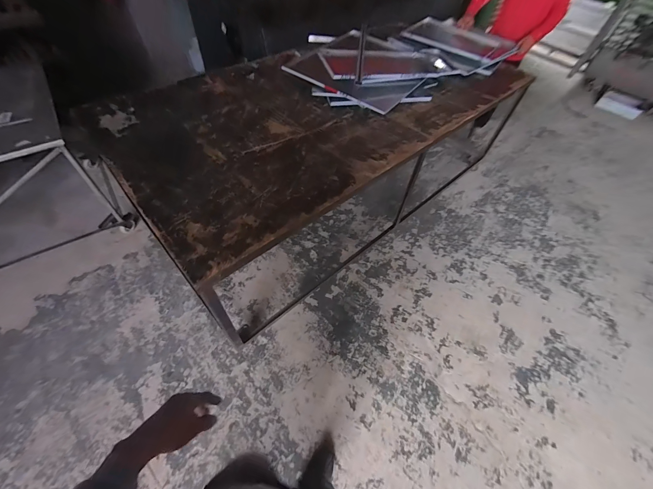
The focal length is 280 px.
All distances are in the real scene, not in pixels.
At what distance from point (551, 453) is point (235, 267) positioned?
1.509 metres

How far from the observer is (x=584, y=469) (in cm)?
115.7

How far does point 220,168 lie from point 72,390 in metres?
1.123

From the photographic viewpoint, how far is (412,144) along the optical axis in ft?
4.035

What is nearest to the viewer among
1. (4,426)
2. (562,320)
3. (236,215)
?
(236,215)

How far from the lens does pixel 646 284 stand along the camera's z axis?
1.654m

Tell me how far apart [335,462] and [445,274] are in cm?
112.8

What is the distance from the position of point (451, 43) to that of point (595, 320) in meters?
1.957

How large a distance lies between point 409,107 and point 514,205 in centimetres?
113.5

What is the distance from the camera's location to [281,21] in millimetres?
1694

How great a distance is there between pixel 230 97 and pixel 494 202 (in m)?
1.807

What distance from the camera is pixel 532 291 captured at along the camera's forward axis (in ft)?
5.235

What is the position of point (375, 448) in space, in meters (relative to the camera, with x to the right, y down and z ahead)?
(0.208, 0.860, 1.198)

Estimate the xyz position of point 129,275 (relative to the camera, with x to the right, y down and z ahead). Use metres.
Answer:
(-1.056, 0.166, 1.522)

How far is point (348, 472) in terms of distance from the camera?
114.3 centimetres

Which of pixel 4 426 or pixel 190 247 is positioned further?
pixel 4 426

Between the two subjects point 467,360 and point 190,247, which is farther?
point 467,360

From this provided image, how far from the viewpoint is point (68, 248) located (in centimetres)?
150.8

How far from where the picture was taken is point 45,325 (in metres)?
1.313

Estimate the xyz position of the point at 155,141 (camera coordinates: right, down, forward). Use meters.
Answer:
(-0.687, -0.413, 1.139)

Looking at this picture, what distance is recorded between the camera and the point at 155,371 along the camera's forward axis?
1289 mm

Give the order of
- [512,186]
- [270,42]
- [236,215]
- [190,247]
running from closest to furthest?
1. [190,247]
2. [236,215]
3. [270,42]
4. [512,186]
